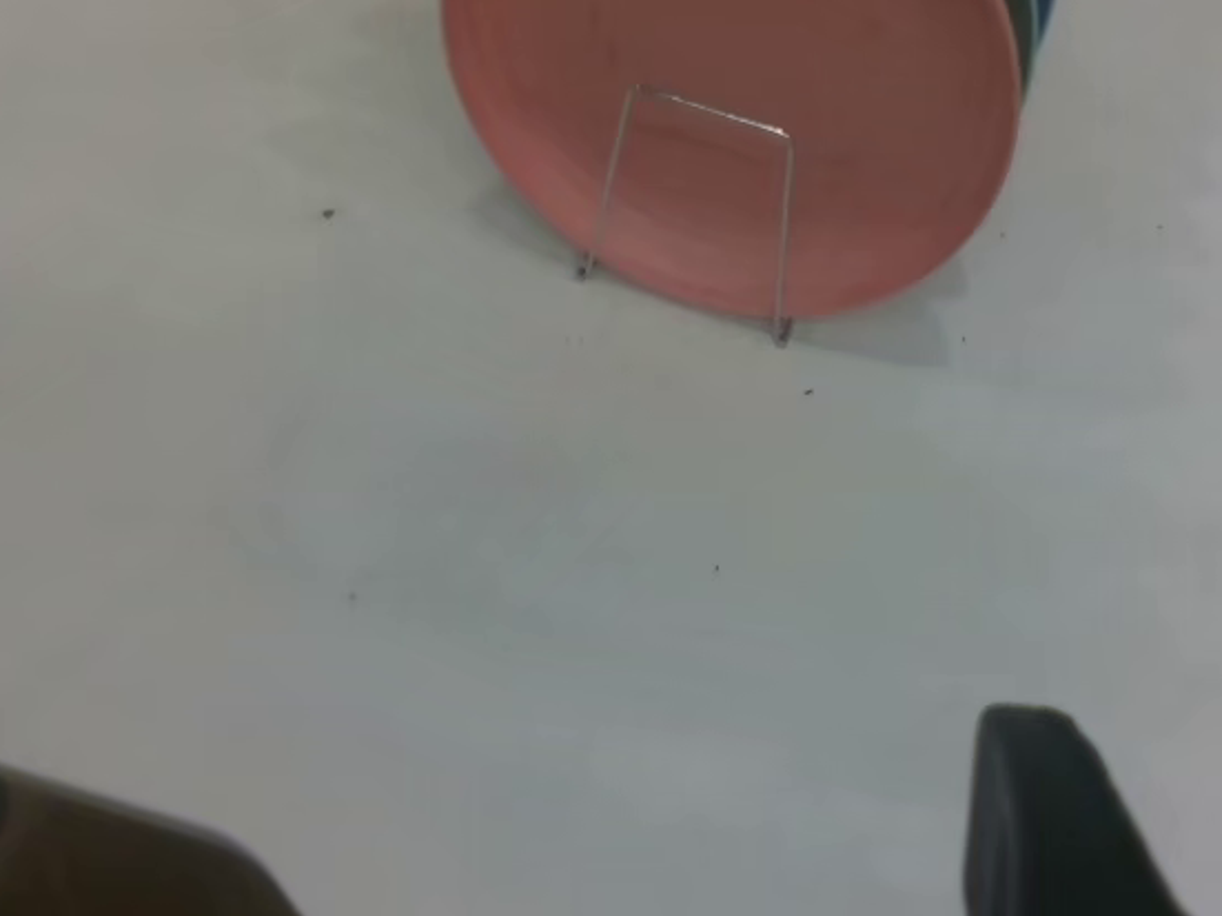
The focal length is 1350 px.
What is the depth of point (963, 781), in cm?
43.8
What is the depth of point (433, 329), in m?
0.515
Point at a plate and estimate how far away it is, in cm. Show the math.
Location: (788, 34)
Edge pixels: (477, 134), (1016, 134)
Span in the image = 1016 - 477 = 539 px
Actual span ≈ 19.9 cm
Distance = focal length × actual span / span in the image = 1350 × 19.9 / 539 = 49.8 cm
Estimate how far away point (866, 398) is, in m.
0.514
